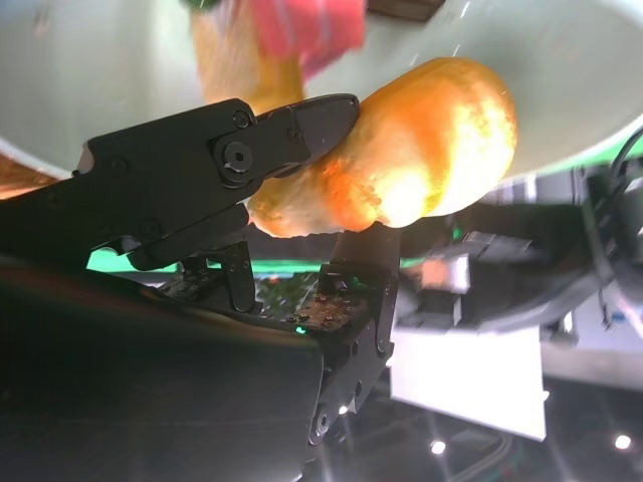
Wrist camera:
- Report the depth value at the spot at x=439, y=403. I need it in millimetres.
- 2363 mm
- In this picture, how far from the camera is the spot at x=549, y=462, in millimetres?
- 3212 mm
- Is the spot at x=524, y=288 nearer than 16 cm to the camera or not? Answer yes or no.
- no
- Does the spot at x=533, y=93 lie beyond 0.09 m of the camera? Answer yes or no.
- yes
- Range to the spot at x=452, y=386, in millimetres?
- 2291 mm
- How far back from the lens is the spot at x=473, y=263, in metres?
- 0.251 m
